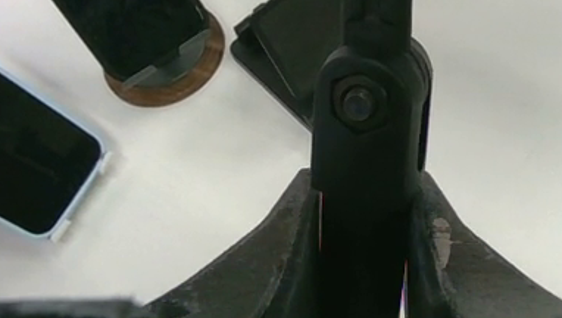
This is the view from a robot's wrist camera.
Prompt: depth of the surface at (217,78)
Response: 472 millimetres or so.

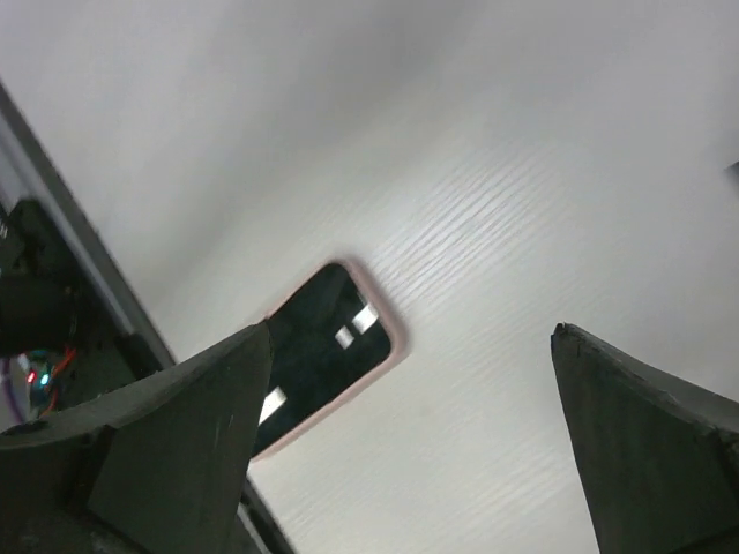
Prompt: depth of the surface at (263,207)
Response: 346 millimetres or so.

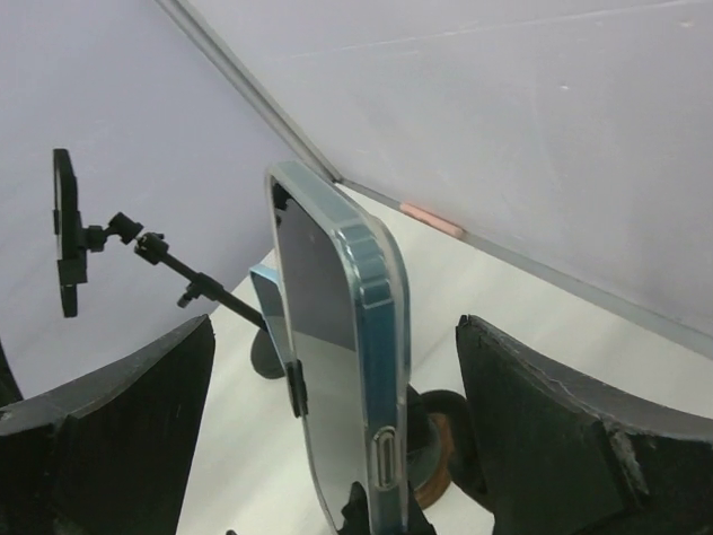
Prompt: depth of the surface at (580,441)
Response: 74 millimetres or so.

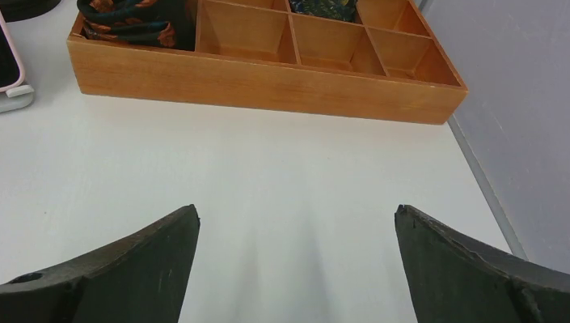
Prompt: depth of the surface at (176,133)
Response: 285 millimetres or so.

